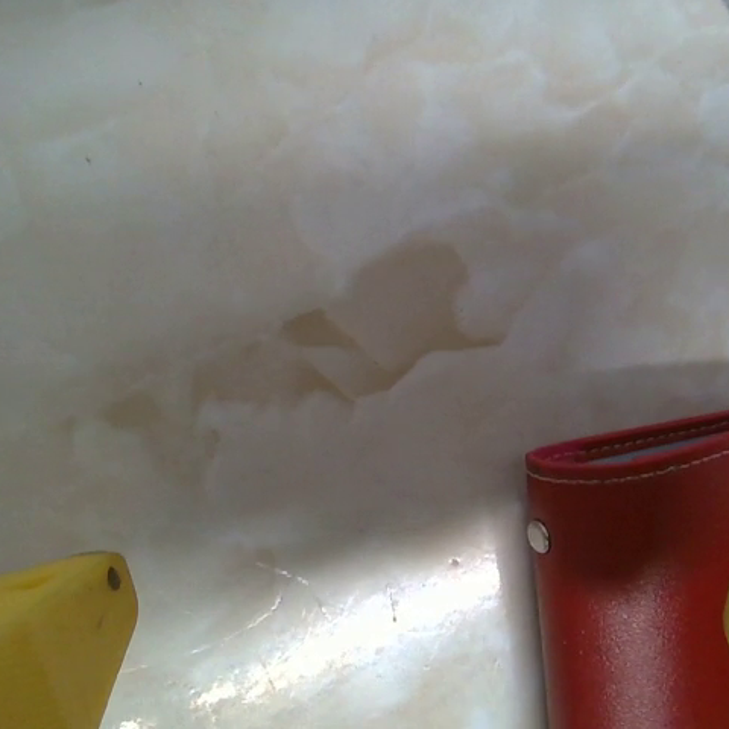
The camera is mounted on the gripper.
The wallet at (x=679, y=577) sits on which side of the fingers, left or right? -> Right.
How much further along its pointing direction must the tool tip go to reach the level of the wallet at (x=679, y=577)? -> 1.9 centimeters.
